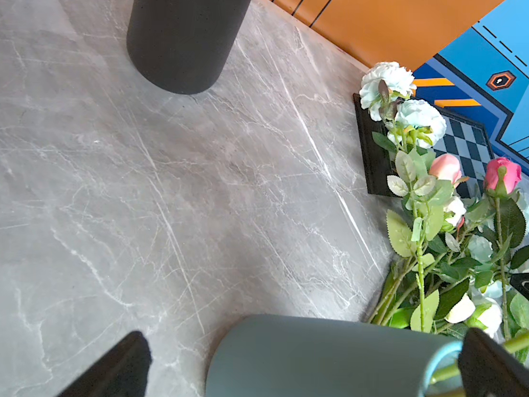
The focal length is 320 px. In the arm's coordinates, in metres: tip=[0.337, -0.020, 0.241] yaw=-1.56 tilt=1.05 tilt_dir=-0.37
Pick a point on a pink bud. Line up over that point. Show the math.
Pink bud: at (446, 166)
Where the gripper would land: (158, 342)
Gap right in the image ≈ 0.316 m
Gap up in the image ≈ 0.198 m
Image right, in the arm's axes = (cos(yaw), sin(yaw)) = (cos(-1.56), sin(-1.56)) = (0.011, -1.000)
Image up, in the arm's axes = (-sin(yaw), cos(yaw)) = (1.000, 0.011)
Move = gap right · image right + gap up · image up = 0.316 · (0.011, -1.000) + 0.198 · (1.000, 0.011) = (0.201, -0.314) m
Target = tip + move = (0.337, -0.020) + (0.201, -0.314) = (0.538, -0.334) m
Distance to move = √(0.201² + (-0.314)²) = 0.373 m
Lined up already (within 0.02 m)? 0.373 ≥ 0.02, so no
